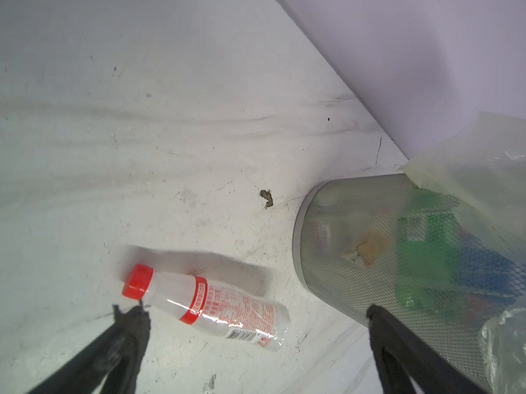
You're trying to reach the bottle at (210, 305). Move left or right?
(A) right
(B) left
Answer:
(B) left
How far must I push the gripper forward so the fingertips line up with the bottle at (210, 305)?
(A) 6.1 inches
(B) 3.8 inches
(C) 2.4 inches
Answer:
(B) 3.8 inches
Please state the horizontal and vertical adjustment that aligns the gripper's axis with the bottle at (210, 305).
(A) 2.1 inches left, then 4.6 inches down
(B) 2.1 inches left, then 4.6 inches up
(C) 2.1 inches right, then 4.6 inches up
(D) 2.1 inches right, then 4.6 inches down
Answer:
(A) 2.1 inches left, then 4.6 inches down
